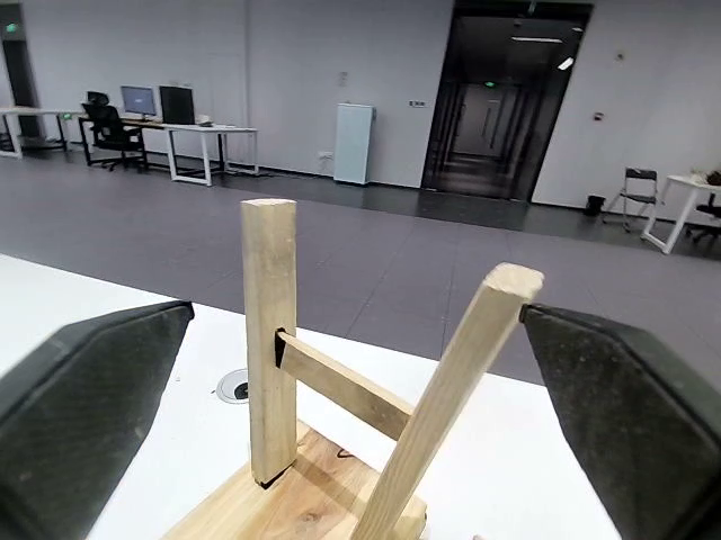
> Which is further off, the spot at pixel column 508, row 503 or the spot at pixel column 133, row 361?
spot at pixel column 508, row 503
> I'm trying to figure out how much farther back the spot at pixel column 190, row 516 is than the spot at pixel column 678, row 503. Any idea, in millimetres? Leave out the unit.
172
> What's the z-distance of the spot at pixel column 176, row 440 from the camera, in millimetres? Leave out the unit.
334
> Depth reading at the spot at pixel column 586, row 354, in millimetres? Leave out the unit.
75
